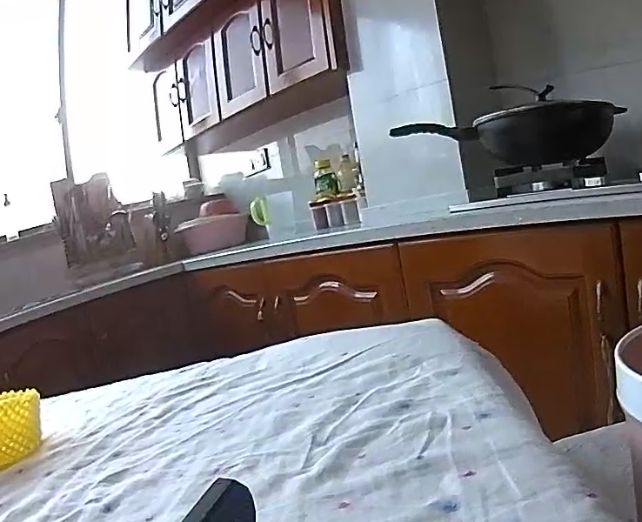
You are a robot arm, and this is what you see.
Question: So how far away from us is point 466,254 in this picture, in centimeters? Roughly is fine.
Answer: 98

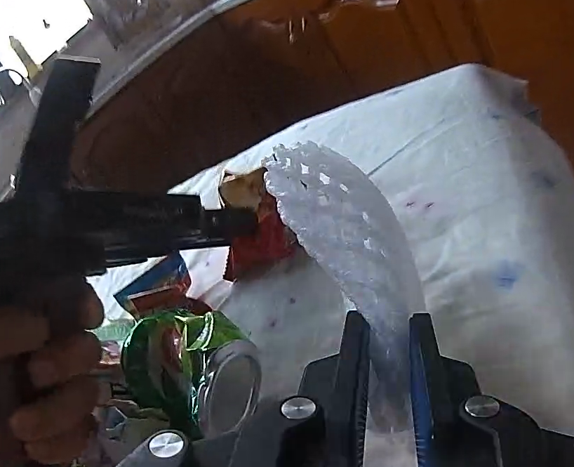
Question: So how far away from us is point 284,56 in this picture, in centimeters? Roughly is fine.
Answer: 122

